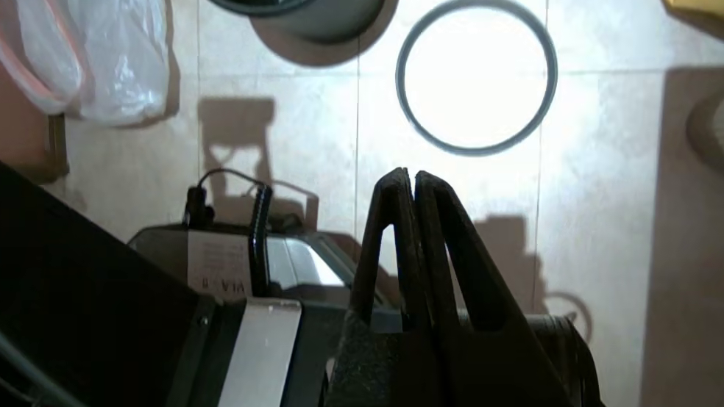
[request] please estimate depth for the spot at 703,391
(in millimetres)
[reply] I'd estimate 733 millimetres.
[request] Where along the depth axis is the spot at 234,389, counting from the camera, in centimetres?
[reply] Around 38.3 centimetres.
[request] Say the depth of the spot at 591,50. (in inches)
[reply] I'd say 28.7 inches.
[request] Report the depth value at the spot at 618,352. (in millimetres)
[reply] 760 millimetres, roughly.
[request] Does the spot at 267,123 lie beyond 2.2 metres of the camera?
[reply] No
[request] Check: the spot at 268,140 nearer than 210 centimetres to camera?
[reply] Yes
